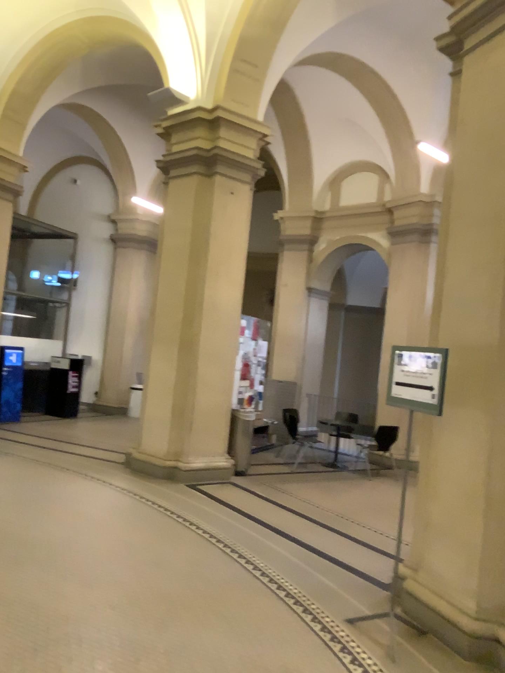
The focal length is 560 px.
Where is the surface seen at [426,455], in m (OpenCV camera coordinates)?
(1.26, 0.88, 4.07)

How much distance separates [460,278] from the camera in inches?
150

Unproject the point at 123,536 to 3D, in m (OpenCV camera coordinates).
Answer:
(-1.08, 1.68, 4.66)

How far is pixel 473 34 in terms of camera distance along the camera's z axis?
12.6 feet

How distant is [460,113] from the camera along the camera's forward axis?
12.6 ft

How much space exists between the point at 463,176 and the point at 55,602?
382 cm

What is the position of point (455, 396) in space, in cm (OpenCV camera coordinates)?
(135, 42, 375)

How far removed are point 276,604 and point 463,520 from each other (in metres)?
1.34

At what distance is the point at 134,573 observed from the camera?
156 inches

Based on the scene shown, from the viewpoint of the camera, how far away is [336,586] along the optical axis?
4078 millimetres

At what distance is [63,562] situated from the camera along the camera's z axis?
401cm

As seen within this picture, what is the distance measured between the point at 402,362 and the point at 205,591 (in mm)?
2037

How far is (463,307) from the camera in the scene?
3.76m

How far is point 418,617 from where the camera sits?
360 centimetres

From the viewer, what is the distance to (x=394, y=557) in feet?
15.4
